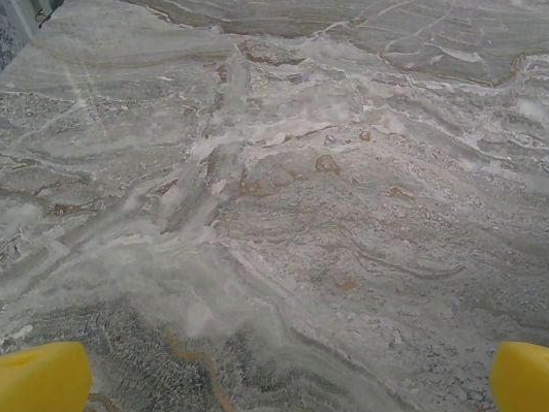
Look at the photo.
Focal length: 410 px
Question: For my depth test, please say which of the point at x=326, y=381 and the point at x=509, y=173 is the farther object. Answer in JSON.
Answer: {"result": "point at x=509, y=173"}

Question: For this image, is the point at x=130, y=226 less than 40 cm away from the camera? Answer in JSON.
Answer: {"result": true}

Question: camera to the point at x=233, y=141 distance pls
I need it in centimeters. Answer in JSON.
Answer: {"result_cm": 24.3}

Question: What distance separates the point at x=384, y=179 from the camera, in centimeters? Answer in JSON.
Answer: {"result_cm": 22.0}

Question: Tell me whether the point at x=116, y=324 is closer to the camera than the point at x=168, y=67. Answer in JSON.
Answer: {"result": true}

